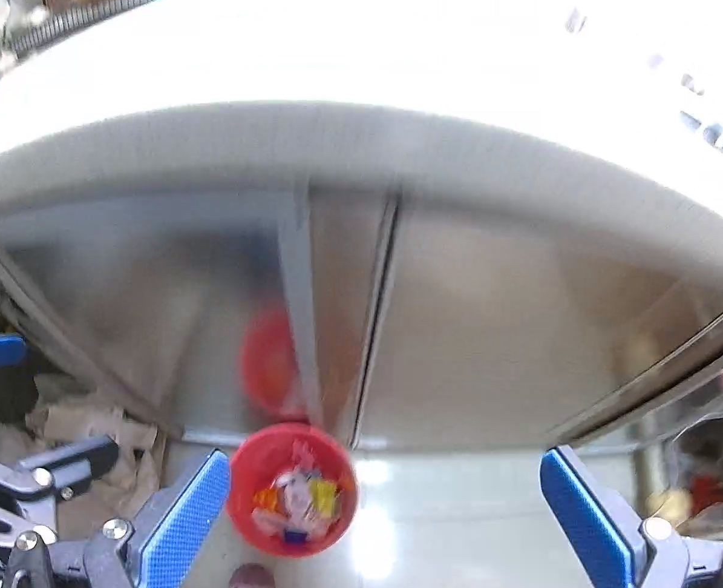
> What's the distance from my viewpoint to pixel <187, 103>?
about 11.8 cm
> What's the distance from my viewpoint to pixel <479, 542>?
about 65.8 cm
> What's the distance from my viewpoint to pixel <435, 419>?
about 44.4 cm
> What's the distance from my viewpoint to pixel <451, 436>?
about 53.5 cm
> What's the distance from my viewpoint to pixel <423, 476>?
about 74.2 cm
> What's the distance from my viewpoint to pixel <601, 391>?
about 35.9 cm
